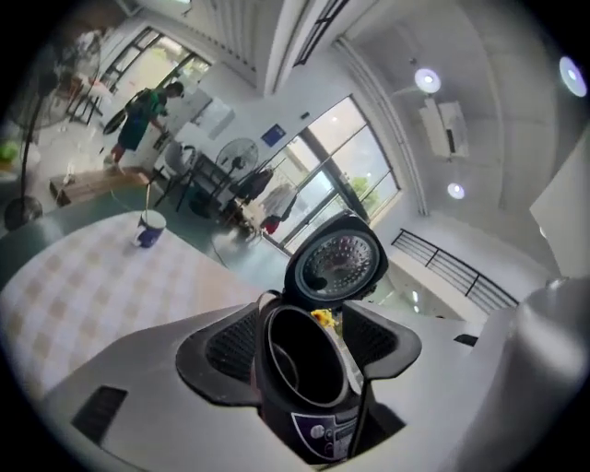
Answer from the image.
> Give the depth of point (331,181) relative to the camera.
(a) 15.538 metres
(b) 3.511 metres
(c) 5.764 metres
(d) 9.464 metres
b
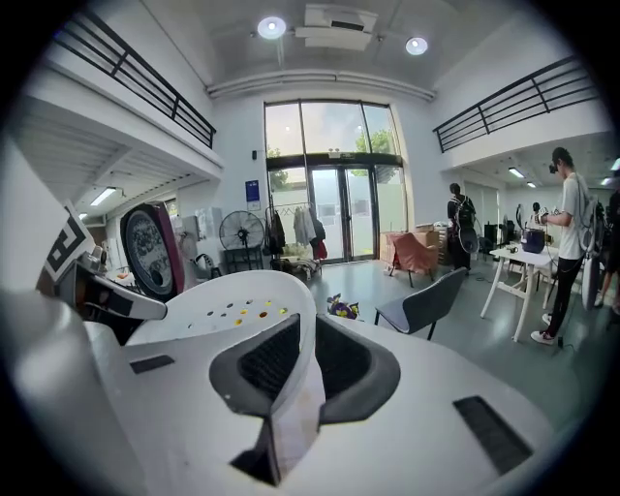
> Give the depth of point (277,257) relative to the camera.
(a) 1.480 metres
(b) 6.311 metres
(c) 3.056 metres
c
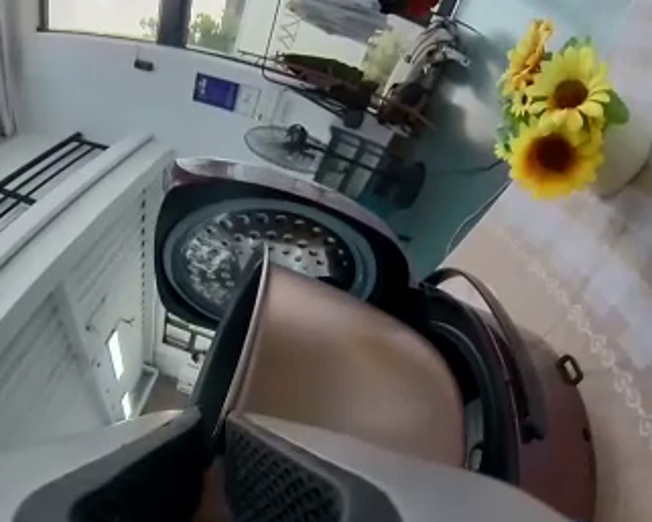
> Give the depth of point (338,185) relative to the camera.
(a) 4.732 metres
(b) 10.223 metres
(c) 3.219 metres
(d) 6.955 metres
c
